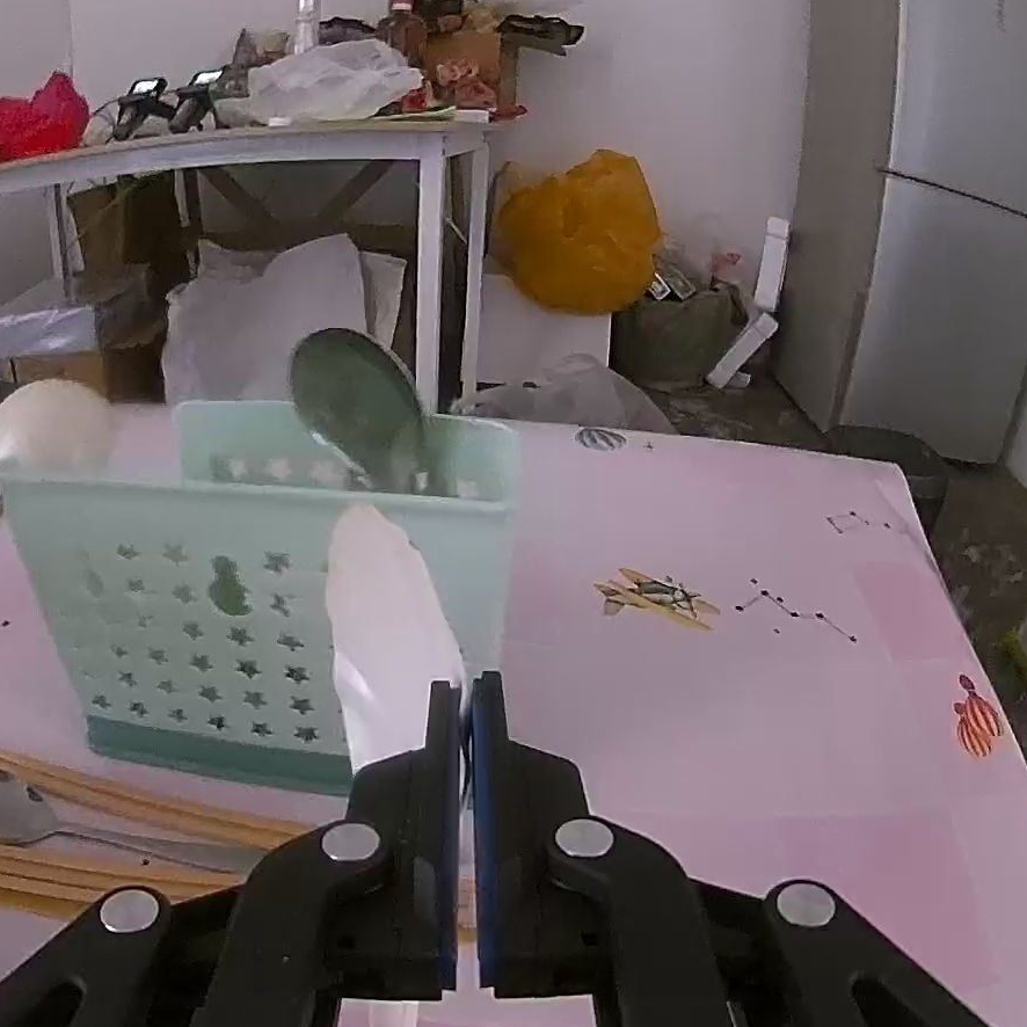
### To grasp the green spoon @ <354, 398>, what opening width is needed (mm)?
35 millimeters

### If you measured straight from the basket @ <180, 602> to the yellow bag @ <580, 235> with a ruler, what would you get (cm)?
158.2 centimeters

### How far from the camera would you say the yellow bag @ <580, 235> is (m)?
1.583 meters

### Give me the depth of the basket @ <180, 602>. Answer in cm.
23.0 centimeters

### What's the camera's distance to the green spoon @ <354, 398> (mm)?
228 millimeters

